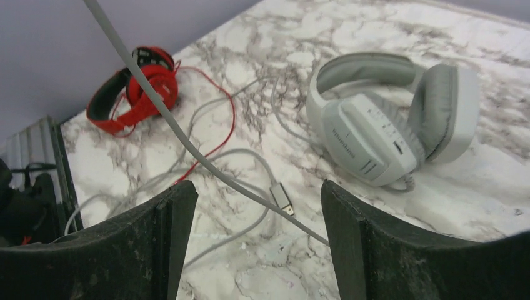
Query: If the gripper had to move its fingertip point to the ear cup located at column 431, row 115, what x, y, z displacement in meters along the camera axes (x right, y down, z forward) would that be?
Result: (0.166, -0.054, 0.113)
